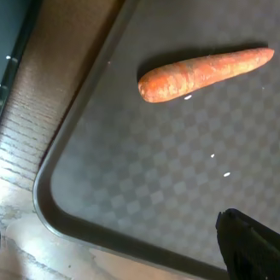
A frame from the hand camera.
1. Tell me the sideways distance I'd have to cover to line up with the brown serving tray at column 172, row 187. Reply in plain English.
Something like 6.5 centimetres to the right.
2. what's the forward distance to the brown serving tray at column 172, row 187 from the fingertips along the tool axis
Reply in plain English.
Looks like 14.5 centimetres.
